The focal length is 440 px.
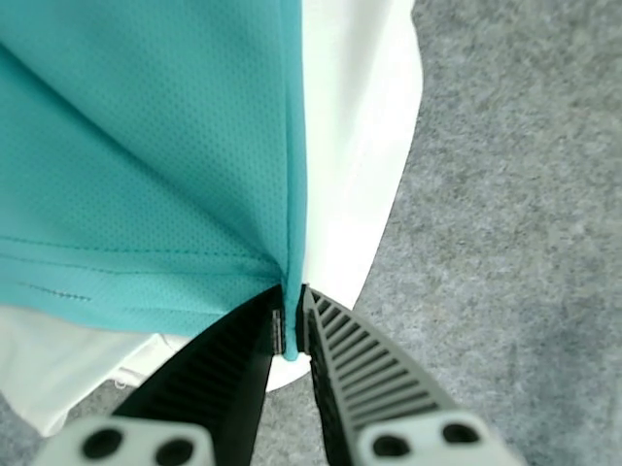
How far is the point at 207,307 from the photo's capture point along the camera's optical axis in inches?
5.60

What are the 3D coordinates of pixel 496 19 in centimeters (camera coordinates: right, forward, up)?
(6.2, 14.2, 6.7)

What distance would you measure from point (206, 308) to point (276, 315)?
33mm

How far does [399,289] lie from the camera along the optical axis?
16.8 centimetres

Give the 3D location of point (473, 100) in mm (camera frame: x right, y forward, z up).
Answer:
(57, 149, 43)

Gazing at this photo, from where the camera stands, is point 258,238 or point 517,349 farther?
point 517,349

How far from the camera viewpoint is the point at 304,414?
18.2 cm

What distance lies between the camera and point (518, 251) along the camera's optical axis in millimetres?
165

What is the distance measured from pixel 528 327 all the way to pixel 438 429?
0.391ft

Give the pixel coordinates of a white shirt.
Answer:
[355, 146]

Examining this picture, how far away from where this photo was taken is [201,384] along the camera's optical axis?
0.089 metres

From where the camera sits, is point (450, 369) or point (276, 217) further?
point (450, 369)

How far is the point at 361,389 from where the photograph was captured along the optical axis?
0.085 m

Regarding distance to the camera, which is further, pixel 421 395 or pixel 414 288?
pixel 414 288

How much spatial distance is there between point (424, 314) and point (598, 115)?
0.092m

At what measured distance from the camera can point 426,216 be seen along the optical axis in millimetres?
161

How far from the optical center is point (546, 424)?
0.598 feet

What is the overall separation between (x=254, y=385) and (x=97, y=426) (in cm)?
3.4
